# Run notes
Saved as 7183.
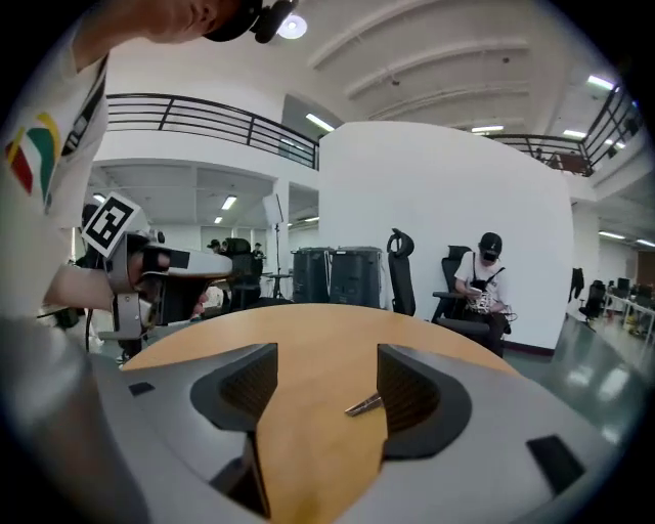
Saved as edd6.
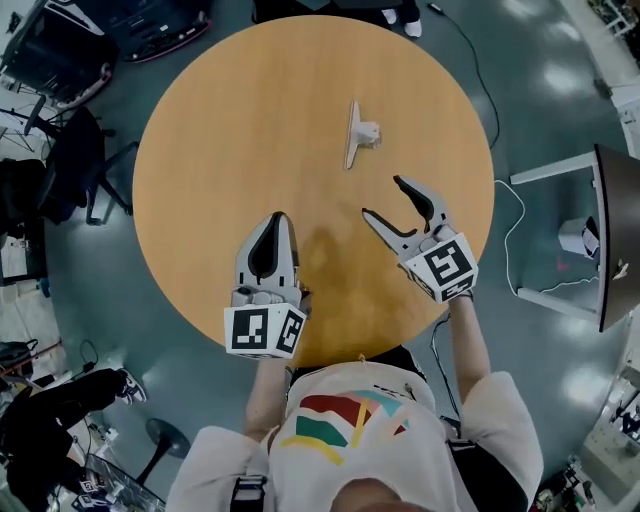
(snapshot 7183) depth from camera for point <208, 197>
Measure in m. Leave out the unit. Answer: 3.31
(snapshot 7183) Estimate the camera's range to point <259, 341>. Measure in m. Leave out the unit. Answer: 0.45
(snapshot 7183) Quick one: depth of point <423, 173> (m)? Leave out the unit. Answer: 1.83
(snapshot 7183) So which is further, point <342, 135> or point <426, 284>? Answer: point <342, 135>
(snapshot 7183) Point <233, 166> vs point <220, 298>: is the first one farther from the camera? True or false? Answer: False.
